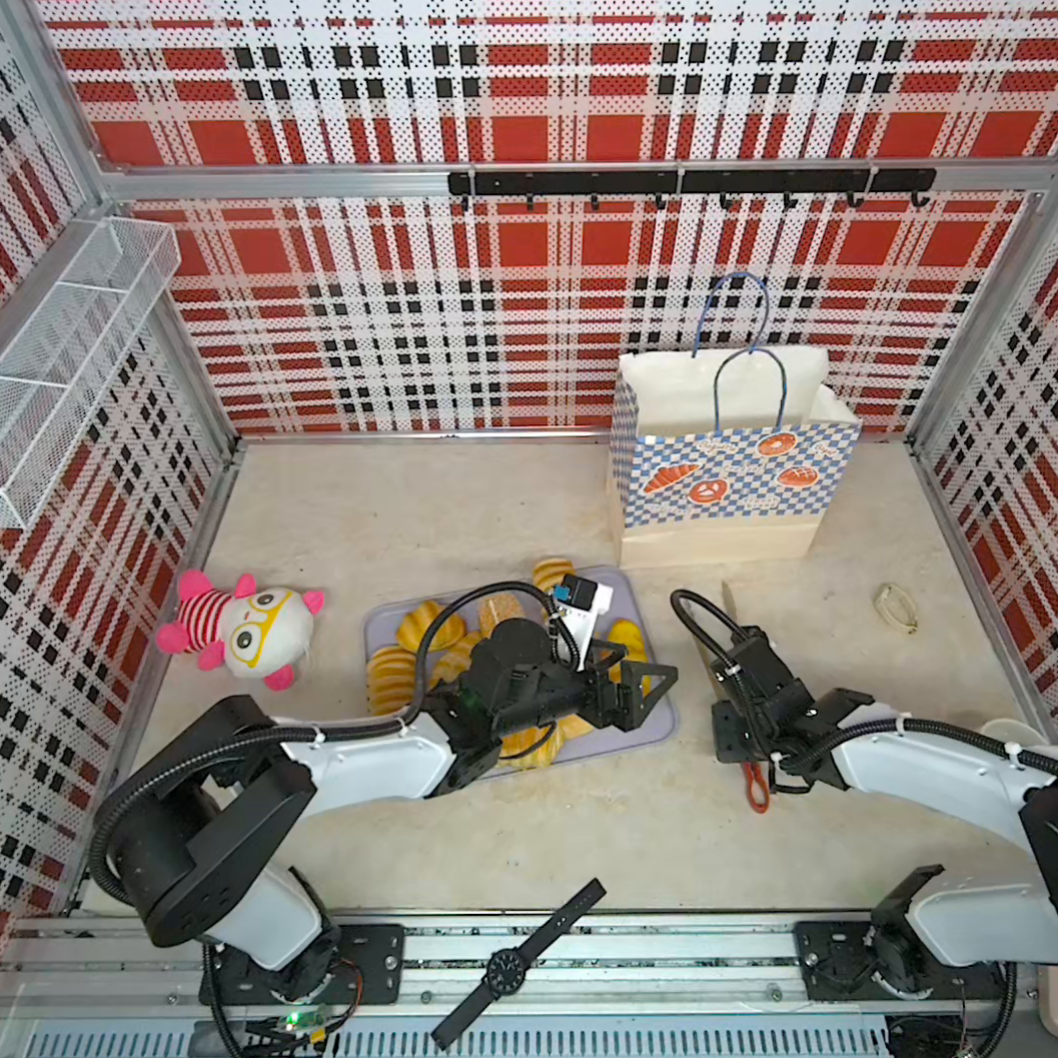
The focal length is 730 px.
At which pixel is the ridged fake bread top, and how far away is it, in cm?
(551, 573), 100.8 cm
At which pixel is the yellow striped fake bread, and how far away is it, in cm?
(627, 632), 95.1 cm
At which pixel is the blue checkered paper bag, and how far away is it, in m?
(728, 445), 0.888 m
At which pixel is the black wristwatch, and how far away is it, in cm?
(507, 970), 74.2 cm
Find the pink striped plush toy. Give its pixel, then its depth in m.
(249, 629), 0.918 m
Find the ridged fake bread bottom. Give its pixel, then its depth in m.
(524, 750), 0.754 m
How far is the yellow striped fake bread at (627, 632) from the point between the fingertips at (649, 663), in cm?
14.4
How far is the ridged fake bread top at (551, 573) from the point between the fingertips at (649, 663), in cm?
24.2
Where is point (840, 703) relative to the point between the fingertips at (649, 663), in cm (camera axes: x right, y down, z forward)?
14.9, 0.3, -15.3
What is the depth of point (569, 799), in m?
0.86
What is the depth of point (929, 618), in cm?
101.6
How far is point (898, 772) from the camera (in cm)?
57.4
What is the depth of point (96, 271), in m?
0.91
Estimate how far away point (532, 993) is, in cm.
73.6
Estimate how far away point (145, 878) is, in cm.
43.7
